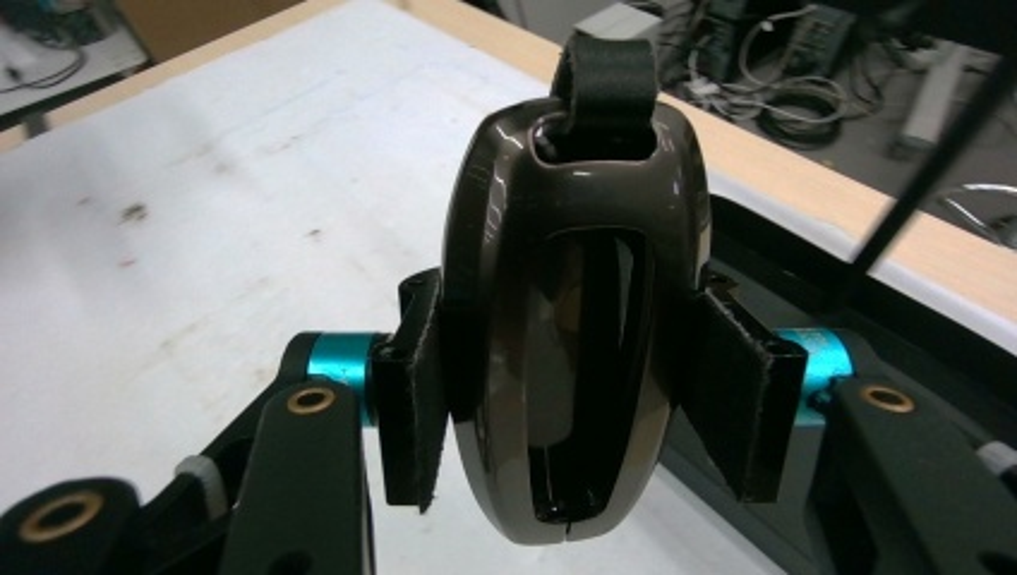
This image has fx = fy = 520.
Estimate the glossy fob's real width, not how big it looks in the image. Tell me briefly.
4.1 cm

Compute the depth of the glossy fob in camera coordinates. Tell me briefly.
About 7.9 cm.

